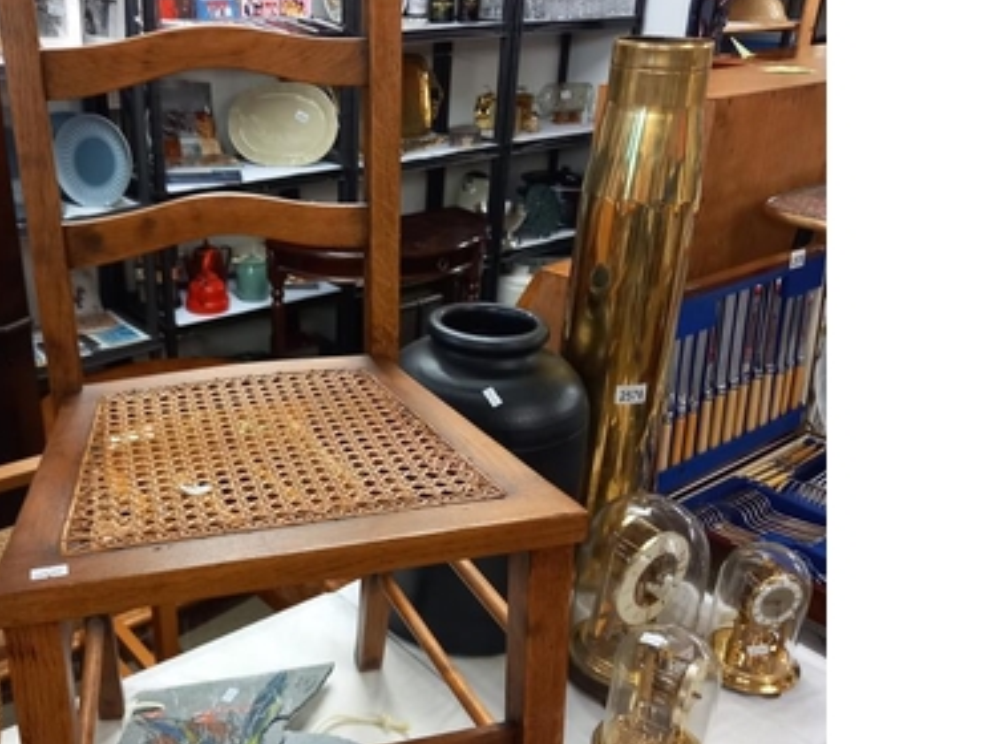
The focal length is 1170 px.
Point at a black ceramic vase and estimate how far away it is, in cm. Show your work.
Position in the image: (508, 413)
Edge pixels: (469, 652), (511, 306)
Span in the image = √((511 − 469)² + (652 − 306)²) = 349 px
Physical span ≈ 38.7 cm
Depth = focal length × physical span / span in the image = 1170 × 38.7 / 349 = 129.7 cm
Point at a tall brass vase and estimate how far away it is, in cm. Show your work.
Position in the image: (636, 261)
Edge pixels: (583, 670), (663, 38)
Span in the image = √((663 − 583)² + (670 − 38)²) = 637 px
Physical span ≈ 73.7 cm
Depth = focal length × physical span / span in the image = 1170 × 73.7 / 637 = 135.4 cm
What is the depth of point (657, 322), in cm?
137.6
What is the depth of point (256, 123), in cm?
269.7
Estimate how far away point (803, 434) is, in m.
1.841
